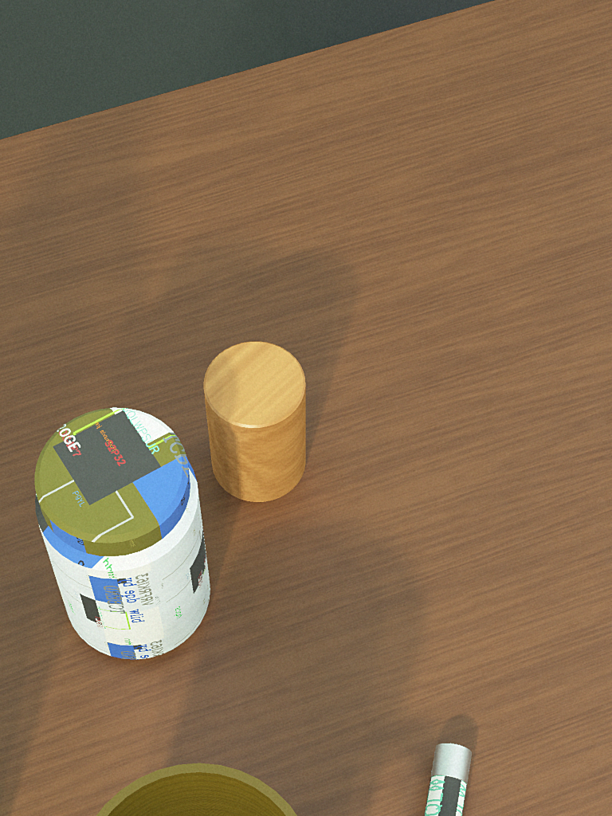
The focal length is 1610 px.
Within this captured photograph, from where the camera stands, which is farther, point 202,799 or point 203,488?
point 203,488

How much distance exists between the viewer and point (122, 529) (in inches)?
22.15

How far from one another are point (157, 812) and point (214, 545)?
0.16 meters

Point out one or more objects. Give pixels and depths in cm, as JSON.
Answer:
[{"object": "jar", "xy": [123, 531], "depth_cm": 56.2}]

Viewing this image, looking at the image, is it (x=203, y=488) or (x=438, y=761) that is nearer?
(x=438, y=761)

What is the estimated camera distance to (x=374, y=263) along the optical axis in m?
0.76

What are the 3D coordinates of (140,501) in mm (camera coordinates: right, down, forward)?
(-59, 33, 568)

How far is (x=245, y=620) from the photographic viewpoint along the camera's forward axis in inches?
26.14

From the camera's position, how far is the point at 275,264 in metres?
0.76

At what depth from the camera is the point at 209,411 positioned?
2.124 feet

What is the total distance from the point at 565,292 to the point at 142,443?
0.26 m

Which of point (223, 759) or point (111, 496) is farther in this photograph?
point (223, 759)

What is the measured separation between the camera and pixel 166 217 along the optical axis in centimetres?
77.0

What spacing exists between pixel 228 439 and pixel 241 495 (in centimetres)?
4.6

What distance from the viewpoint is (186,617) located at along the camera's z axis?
637 mm

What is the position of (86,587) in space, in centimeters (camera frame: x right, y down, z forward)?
(-8.1, 6.7, 59.4)

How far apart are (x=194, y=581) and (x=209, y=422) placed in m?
0.07

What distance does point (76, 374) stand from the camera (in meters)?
0.72
